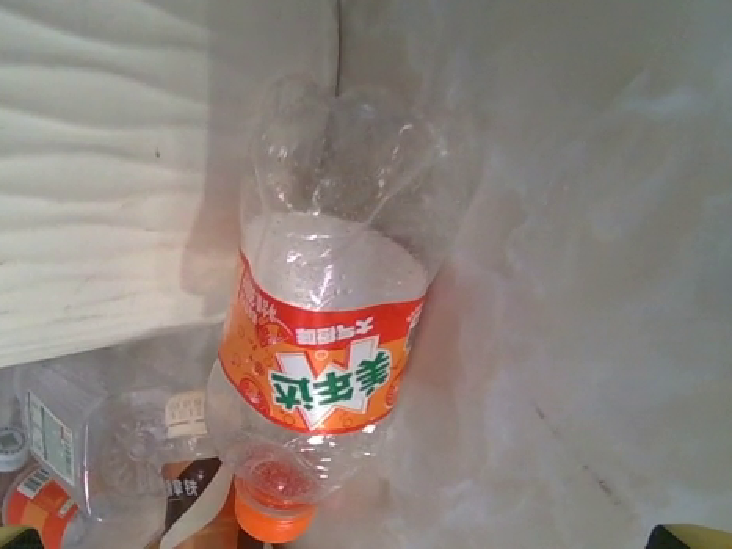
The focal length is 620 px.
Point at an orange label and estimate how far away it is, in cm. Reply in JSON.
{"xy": [317, 370], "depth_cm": 16.2}
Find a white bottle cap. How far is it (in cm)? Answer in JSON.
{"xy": [3, 450], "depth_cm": 44.2}
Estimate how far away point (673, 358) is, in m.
0.14
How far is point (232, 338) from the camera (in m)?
0.18
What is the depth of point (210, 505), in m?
0.24
